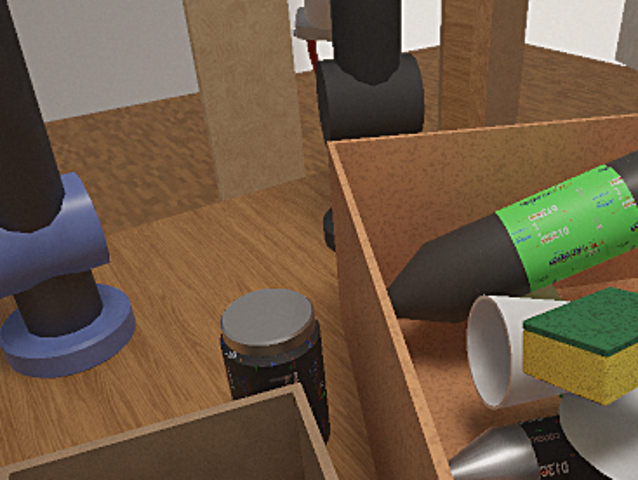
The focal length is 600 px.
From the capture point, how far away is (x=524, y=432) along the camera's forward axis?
0.448 meters

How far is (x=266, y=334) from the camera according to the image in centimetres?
46.3

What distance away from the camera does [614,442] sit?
1.316 feet

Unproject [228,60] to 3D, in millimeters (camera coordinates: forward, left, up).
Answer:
(2342, 329, 675)

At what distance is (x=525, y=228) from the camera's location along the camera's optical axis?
1.764ft

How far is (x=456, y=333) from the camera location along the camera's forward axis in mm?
661

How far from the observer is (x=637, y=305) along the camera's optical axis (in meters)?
0.388

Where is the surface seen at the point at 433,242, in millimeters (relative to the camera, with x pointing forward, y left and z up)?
(576, -113, -2)

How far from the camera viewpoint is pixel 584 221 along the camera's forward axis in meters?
0.524

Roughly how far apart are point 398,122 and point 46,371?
18.81 inches

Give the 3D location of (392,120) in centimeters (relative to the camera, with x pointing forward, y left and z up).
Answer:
(73.2, -9.1, 14.5)

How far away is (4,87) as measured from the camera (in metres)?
0.520

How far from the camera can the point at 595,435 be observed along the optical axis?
16.05 inches
